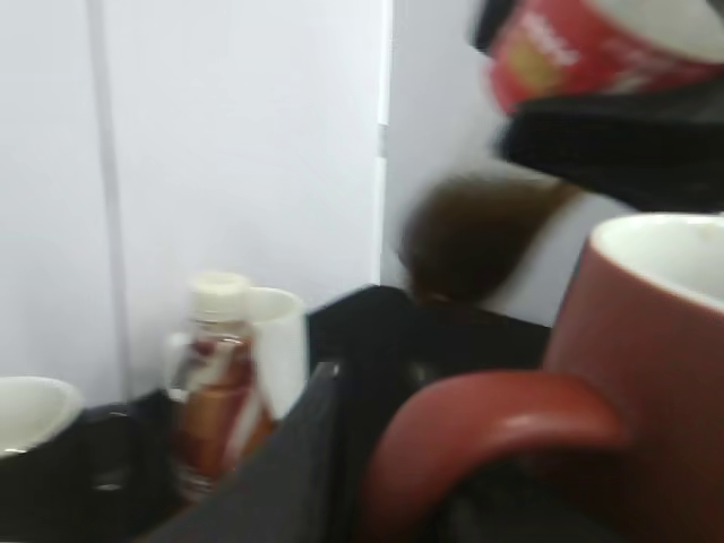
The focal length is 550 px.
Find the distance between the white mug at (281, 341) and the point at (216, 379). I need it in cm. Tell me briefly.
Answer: Best guess: 14.7 centimeters.
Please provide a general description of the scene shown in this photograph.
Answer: A red mug with a white interior and a large handle fills the right foreground, with a dark gripper part and a red container above it. Behind it, a bottle with a white cap and reddish-brown contents stands in front of a white cup, and part of another white vessel is visible at the left edge. A blurry brown object appears near the pale panels in the background.
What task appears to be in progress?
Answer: Possibly handling or moving drinkware.
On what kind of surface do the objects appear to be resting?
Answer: The objects appear to rest on a dark surface in front of pale, wall-like panels.
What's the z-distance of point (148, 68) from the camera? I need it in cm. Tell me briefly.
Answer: Depth: 43.9 centimeters.
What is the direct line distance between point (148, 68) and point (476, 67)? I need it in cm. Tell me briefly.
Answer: About 41.1 centimeters.
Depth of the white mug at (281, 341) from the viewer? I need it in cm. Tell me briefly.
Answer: About 44.3 centimeters.
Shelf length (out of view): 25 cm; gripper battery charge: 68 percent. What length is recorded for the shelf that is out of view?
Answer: The recorded length of the shelf is 25 cm.
